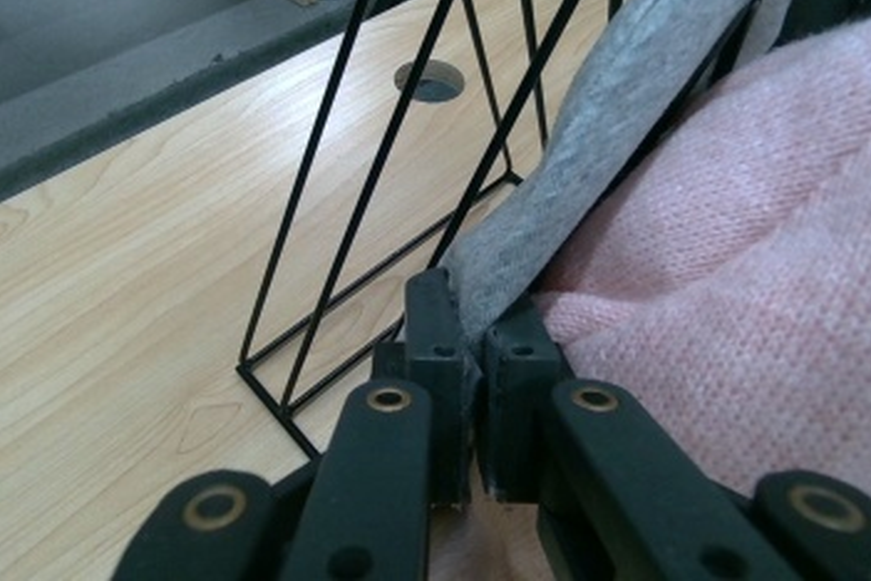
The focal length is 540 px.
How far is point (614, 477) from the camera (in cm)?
5.5
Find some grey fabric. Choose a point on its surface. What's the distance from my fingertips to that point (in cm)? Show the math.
Where the fingertips would meet: at (451, 319), depth ≈ 11.4 cm
Grey fabric: at (666, 28), depth ≈ 7.9 cm
Forward = object depth - fingertip depth = 7.9 - 11.4 = -3.5 cm
Right of the fingertips ≈ 2.9 cm
Down from the fingertips ≈ -4.5 cm
Straight-line distance = √(forward² + right² + down²) = √((-3.5)² + 2.9² + (-4.5)²) = 6.4 cm
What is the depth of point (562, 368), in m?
0.080
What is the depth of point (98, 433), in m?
0.226
